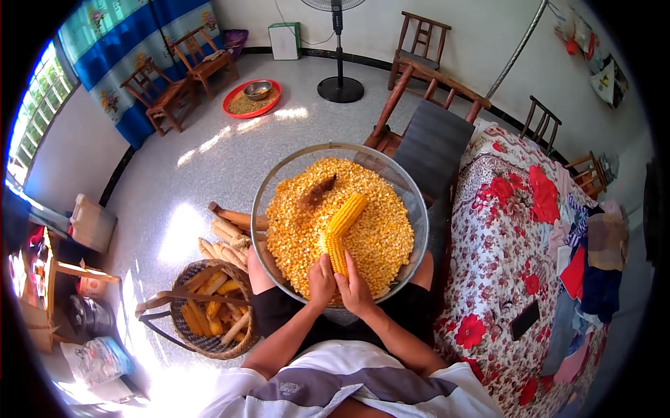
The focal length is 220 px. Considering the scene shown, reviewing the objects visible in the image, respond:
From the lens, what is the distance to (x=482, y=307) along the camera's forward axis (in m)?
0.47

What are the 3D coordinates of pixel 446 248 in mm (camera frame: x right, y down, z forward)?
(493, 164, 837)

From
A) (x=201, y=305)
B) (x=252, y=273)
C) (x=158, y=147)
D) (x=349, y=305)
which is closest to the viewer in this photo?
(x=349, y=305)

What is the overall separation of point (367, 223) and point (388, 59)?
1581 mm

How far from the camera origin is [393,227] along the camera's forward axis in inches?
24.80

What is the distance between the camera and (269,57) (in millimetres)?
1818

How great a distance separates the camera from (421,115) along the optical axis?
0.76 meters

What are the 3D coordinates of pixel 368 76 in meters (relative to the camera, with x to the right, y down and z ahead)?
(0.316, -1.201, 1.631)

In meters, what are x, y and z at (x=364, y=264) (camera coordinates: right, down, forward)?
(0.084, 0.146, 0.573)

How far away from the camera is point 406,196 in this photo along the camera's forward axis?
0.68 m

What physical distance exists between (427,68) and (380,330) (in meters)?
0.89

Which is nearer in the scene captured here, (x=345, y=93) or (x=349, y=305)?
(x=349, y=305)

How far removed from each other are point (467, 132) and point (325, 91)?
115.5 cm

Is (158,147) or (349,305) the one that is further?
(158,147)

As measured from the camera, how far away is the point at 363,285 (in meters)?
0.47

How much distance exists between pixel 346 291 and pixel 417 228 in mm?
323

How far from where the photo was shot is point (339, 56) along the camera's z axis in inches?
47.04

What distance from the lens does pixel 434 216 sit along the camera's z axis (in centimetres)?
114.0

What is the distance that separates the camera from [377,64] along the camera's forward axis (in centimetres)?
168.5

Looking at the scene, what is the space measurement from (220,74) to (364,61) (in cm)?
139.4

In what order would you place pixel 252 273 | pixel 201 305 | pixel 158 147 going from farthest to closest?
pixel 158 147
pixel 201 305
pixel 252 273

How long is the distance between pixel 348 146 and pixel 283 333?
0.58m
